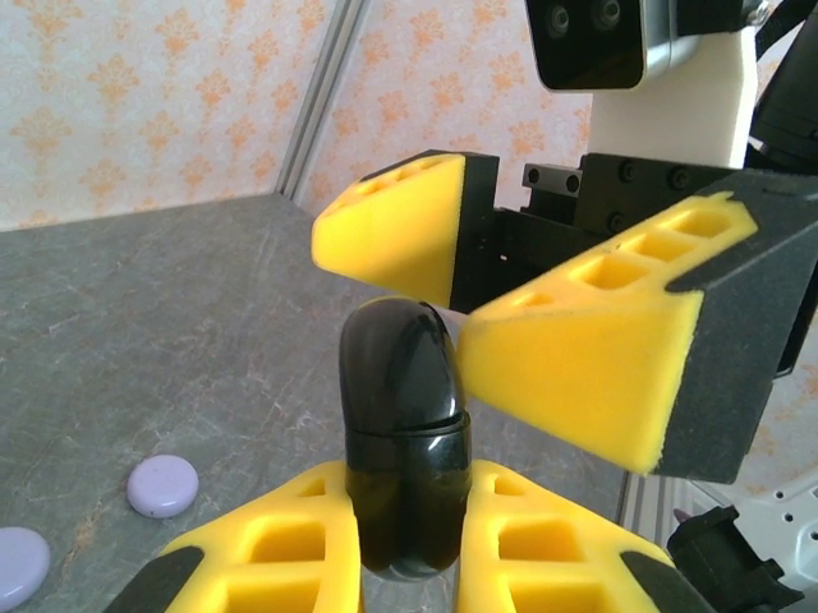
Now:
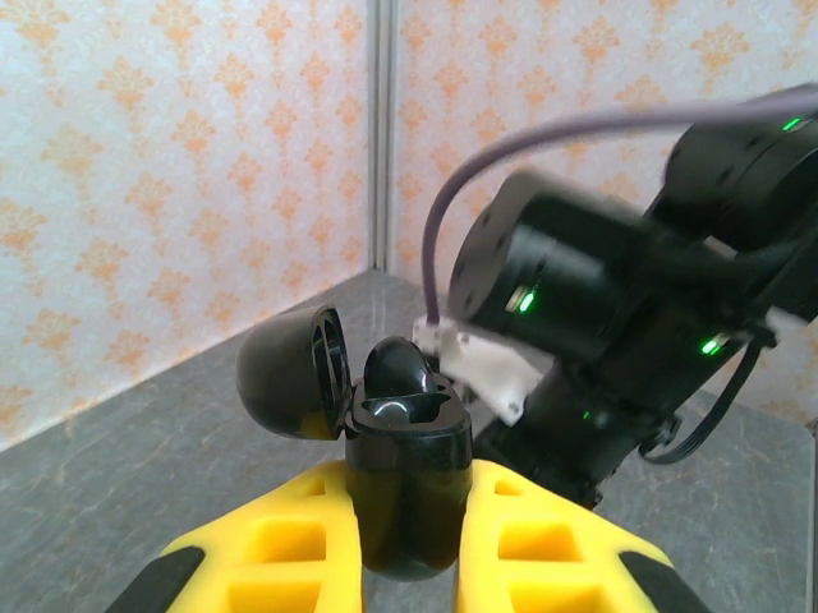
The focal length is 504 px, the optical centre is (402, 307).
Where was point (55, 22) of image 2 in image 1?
out of view
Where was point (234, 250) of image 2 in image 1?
[137, 119]
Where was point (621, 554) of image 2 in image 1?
on the gripper
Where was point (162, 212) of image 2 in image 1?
[61, 37]
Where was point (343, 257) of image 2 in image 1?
[252, 170]
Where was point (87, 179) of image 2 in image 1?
out of view
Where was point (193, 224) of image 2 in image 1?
[97, 68]
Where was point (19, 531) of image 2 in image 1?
out of view
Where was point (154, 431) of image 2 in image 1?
out of view
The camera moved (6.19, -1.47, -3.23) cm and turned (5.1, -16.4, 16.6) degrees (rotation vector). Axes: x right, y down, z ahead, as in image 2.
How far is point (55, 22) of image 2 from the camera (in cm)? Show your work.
Match in image 1: out of view, so can't triangulate
Depth by eye ≈ 48.1 cm
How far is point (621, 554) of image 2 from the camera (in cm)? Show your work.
Match in image 1: it moves with the camera, so can't triangulate
Depth by eye ≈ 6.0 cm
